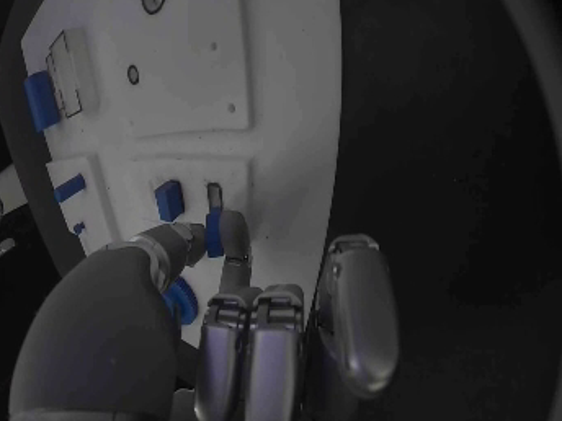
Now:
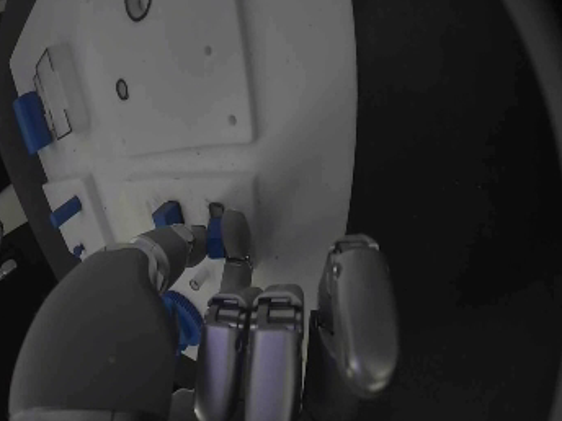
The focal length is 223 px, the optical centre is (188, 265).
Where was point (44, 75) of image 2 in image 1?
[58, 56]
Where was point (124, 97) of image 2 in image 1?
[135, 81]
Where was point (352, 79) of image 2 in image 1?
[338, 78]
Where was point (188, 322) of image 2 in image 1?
[184, 302]
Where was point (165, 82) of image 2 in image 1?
[174, 71]
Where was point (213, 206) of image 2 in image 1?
[211, 186]
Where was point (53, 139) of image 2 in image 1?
[61, 118]
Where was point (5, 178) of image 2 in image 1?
[7, 158]
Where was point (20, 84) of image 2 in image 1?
[30, 64]
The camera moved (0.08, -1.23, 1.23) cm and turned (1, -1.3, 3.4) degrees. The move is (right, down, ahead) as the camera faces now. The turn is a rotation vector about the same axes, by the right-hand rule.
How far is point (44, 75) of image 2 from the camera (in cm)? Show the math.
Same point in image 1: (58, 56)
Lens distortion: too large to triangulate
Depth by eye ~ 15.7 cm
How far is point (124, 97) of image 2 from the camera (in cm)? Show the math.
Same point in image 1: (135, 81)
Lens distortion: too large to triangulate
Depth by eye ~ 13.4 cm
